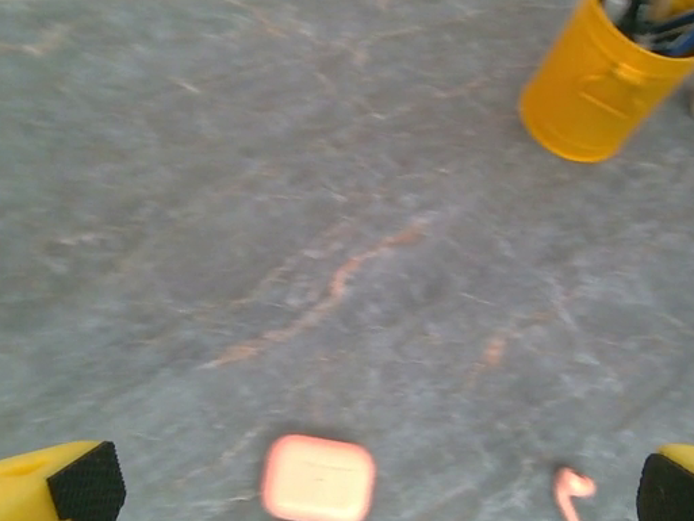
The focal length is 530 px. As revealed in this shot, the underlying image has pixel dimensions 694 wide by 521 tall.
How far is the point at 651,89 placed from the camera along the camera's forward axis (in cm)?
33.9

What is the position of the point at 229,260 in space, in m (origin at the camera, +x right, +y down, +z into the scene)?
(-0.078, 0.000, 0.357)

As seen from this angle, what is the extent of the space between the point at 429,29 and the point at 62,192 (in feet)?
1.050

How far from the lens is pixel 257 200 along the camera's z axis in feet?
1.237

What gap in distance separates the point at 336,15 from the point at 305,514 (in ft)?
1.265

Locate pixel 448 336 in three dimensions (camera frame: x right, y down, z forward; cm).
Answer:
(6.8, 5.1, 35.2)

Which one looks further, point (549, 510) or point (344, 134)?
point (344, 134)

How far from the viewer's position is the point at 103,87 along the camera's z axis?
1.318ft

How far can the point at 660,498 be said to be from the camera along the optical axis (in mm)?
83

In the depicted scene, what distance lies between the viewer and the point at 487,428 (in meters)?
0.330

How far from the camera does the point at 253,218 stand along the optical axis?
371 millimetres

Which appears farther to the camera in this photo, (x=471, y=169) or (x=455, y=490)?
(x=471, y=169)

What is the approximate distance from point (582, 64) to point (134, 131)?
31.6 centimetres

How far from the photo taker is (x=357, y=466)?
296 millimetres

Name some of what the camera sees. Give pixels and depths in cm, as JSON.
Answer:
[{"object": "yellow pen cup", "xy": [597, 80], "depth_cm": 34.8}]

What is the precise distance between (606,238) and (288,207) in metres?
0.240

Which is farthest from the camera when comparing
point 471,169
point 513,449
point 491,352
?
point 471,169

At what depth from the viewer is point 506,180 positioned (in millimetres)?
407
